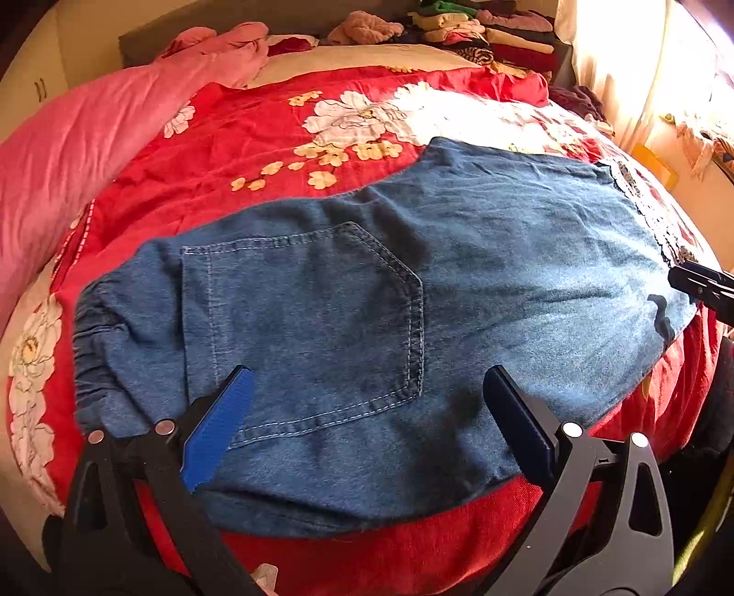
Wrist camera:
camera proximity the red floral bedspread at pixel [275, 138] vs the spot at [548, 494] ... the spot at [548, 494]
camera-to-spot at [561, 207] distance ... 17.6 centimetres
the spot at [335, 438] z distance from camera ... 10.4 centimetres
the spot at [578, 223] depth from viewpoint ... 16.7 centimetres
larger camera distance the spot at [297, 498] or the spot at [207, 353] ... the spot at [207, 353]
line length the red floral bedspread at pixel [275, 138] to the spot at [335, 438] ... 28.8 centimetres
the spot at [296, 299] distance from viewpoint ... 13.5 centimetres
